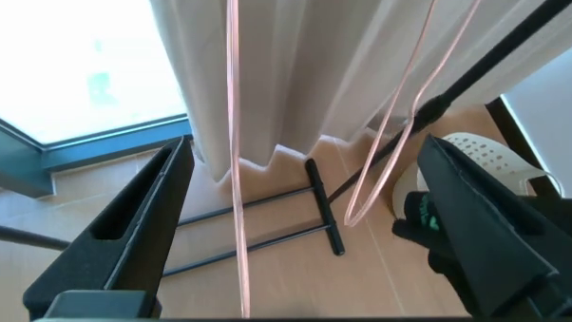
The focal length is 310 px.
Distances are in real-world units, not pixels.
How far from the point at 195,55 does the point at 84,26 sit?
37.1 cm

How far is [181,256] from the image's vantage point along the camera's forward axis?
1.103 metres

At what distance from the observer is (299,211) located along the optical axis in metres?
1.214

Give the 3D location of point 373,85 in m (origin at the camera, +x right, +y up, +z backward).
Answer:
(0.274, 0.234, -0.959)

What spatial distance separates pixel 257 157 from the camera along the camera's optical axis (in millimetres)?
1166

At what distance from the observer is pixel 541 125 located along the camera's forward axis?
49.69 inches

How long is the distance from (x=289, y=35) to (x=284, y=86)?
218mm

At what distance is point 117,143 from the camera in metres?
1.173

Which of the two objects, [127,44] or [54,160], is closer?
[127,44]

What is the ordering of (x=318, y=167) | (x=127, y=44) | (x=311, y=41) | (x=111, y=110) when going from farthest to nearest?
(x=318, y=167) → (x=111, y=110) → (x=127, y=44) → (x=311, y=41)

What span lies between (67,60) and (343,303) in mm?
1151

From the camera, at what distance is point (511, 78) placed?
4.217 ft

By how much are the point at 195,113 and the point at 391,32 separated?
0.518 metres

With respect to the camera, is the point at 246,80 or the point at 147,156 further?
the point at 147,156

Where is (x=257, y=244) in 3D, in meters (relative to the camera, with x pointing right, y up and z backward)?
(-0.103, -0.309, -1.145)

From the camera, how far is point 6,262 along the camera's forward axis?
1031mm

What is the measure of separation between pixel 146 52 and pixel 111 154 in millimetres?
481

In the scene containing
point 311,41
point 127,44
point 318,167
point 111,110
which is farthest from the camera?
point 318,167

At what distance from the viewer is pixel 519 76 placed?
1.284 m

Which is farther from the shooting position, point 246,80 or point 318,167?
point 318,167

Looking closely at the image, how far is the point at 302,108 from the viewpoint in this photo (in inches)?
38.43

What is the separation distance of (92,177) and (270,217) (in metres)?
0.691

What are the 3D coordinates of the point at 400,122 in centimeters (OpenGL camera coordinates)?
(46.5, 15.9, -125.3)
